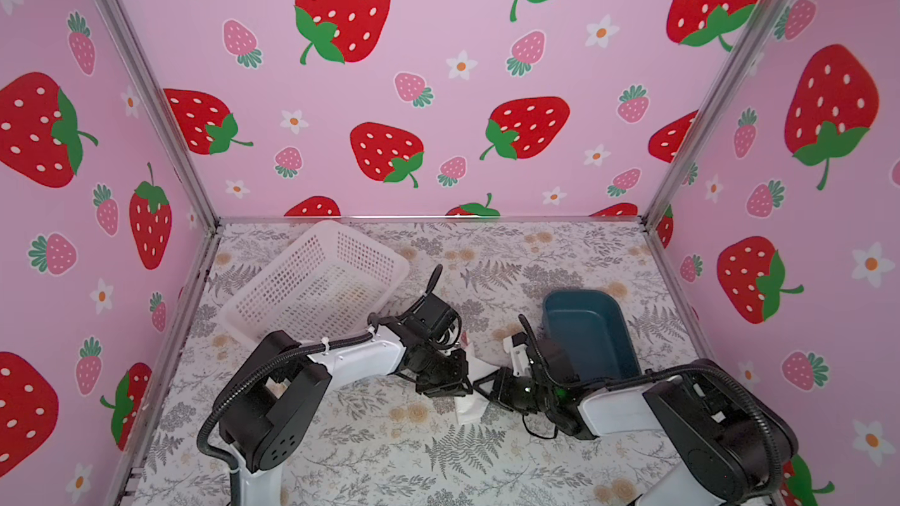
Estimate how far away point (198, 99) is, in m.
1.012
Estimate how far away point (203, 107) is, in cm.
102.5
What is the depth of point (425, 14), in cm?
88.2
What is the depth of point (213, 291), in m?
1.095
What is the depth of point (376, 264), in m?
1.071
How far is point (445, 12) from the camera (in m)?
0.878
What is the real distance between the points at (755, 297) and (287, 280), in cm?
96.4
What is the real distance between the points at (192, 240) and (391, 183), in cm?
55.3
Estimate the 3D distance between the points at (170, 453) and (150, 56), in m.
0.783
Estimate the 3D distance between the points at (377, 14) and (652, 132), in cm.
69.1
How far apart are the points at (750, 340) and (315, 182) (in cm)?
102.6
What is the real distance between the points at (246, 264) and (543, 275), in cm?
73.6
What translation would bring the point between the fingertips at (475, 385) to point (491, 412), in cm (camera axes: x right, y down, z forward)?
2.7, 4.4, -3.0
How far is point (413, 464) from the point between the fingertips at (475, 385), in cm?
19.4
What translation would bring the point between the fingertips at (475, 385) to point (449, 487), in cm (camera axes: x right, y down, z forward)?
-6.2, 15.1, -11.2
